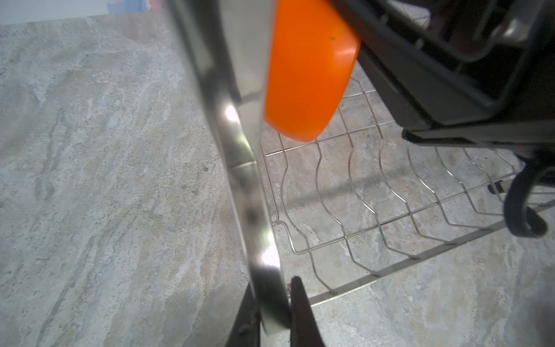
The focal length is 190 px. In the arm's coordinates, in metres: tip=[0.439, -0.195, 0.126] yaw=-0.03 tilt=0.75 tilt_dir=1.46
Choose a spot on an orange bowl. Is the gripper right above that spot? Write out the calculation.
Orange bowl: at (328, 47)
Going straight down, the gripper lands at: (262, 262)
Gap right in the image ≈ 0.021 m
Gap up in the image ≈ 0.097 m
Image right, in the arm's axes = (cos(yaw), sin(yaw)) = (cos(-0.03), sin(-0.03)) = (1.000, -0.030)
Image up, in the arm's axes = (-sin(yaw), cos(yaw)) = (0.030, 1.000)
Move = gap right × image right + gap up × image up = 0.021 × (1.000, -0.030) + 0.097 × (0.030, 1.000) = (0.024, 0.096) m
Target = tip + move = (0.439, -0.195) + (0.024, 0.096) = (0.463, -0.099) m
Length of the move = √(0.024² + 0.096²) = 0.099 m
Lined up (within 0.02 m)? 0.099 ≥ 0.02, so no
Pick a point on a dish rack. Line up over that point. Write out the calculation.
Dish rack: at (374, 203)
Going straight down, the gripper lands at: (262, 262)
Gap right in the image ≈ 0.133 m
Gap up in the image ≈ 0.059 m
Image right, in the arm's axes = (cos(yaw), sin(yaw)) = (cos(-0.03), sin(-0.03)) = (1.000, -0.030)
Image up, in the arm's axes = (-sin(yaw), cos(yaw)) = (0.030, 1.000)
Move = gap right × image right + gap up × image up = 0.133 × (1.000, -0.030) + 0.059 × (0.030, 1.000) = (0.135, 0.055) m
Target = tip + move = (0.439, -0.195) + (0.135, 0.055) = (0.574, -0.140) m
Length of the move = √(0.135² + 0.055²) = 0.146 m
Lined up already (within 0.02 m)? 0.146 ≥ 0.02, so no
